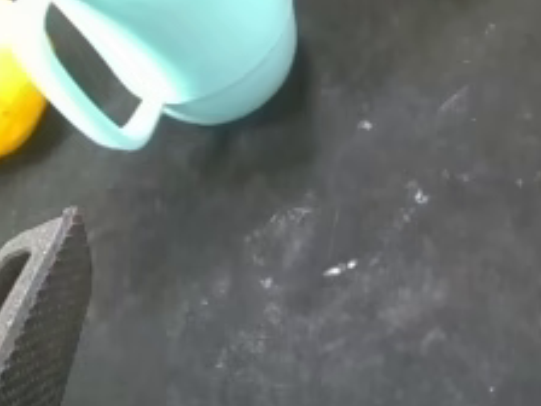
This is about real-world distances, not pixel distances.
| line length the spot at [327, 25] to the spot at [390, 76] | 0.041 meters |
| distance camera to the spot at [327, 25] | 0.323 meters |
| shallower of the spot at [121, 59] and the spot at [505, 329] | The spot at [505, 329] |
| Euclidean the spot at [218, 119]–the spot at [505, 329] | 0.140 meters |
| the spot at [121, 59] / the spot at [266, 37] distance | 0.052 meters |
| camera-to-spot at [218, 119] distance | 0.311 meters |
